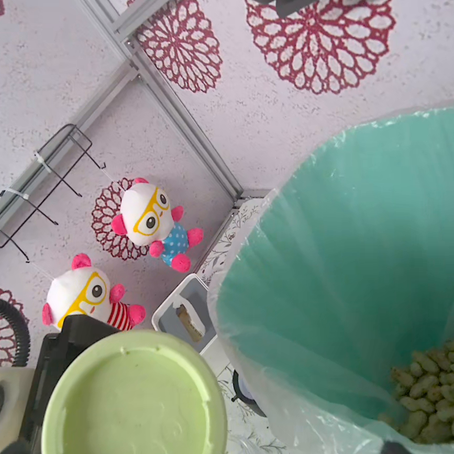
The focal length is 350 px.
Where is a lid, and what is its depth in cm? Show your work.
Location: (134, 434)
Edges: (41, 436), (227, 436)
Apparent span = 227 − 41 = 186 px
Real span ≈ 7.3 cm
Distance from the camera = focal length × real span ÷ apparent span = 350 × 7.3 ÷ 186 = 13.7 cm
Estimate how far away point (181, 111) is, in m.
0.793
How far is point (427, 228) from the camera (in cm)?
31.0
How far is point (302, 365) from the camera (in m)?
0.288
